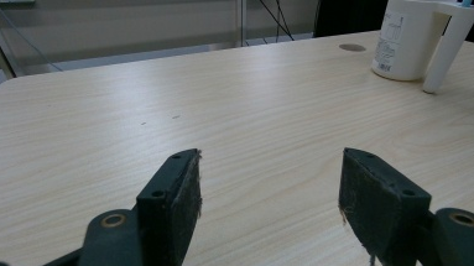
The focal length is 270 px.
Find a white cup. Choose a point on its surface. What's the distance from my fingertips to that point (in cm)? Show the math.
Where the fingertips would meet: pixel (272, 166), depth ≈ 11.4 cm
White cup: pixel (409, 37), depth ≈ 32.9 cm
Forward = object depth - fingertip depth = 32.9 - 11.4 = 21.5 cm
Right of the fingertips ≈ 18.7 cm
Down from the fingertips ≈ -14.5 cm
Straight-line distance = √(forward² + right² + down²) = √(21.5² + 18.7² + (-14.5)²) = 32.0 cm
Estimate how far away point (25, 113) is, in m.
0.281
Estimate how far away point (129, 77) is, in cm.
36.5
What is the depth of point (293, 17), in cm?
162.6
